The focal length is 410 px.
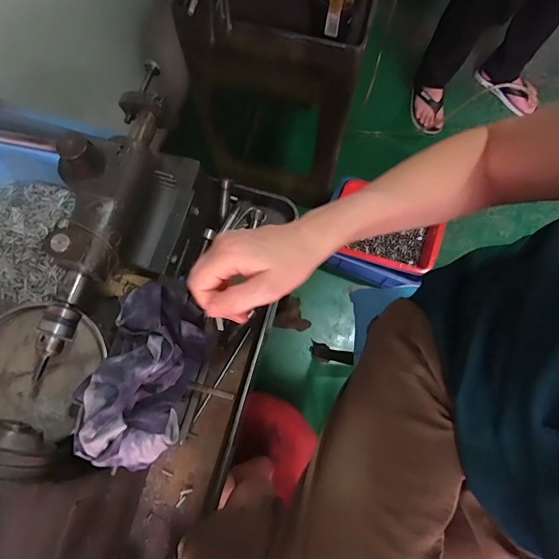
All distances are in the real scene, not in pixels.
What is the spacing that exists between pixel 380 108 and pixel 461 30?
0.329 meters

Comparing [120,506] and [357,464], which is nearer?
[357,464]

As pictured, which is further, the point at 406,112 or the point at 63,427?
the point at 406,112

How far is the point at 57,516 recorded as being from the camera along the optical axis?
389mm

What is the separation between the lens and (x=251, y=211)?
66.4 cm

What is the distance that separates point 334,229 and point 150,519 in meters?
0.496

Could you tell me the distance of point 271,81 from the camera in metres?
0.880

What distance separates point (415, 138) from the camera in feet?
5.127

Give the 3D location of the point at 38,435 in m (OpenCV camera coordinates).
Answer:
(-0.223, 0.144, 0.374)

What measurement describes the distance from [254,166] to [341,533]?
1.010 metres

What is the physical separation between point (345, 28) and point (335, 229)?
2.005 ft

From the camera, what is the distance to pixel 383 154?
1.634 metres

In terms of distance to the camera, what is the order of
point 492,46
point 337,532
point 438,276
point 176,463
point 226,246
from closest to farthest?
1. point 226,246
2. point 337,532
3. point 438,276
4. point 176,463
5. point 492,46

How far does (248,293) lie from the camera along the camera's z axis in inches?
11.68

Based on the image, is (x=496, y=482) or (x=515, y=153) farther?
(x=496, y=482)

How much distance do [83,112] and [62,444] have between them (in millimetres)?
922

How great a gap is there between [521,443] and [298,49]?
737 mm

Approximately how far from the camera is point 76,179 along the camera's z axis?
1.367 ft

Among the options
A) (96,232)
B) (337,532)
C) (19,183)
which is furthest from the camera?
(19,183)

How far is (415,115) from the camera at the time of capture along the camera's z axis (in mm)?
1537

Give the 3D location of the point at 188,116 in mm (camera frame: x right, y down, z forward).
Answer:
(-240, -429, 1072)

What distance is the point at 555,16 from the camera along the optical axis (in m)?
1.267

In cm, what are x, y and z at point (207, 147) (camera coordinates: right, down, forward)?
(-20.6, -37.7, 115.7)
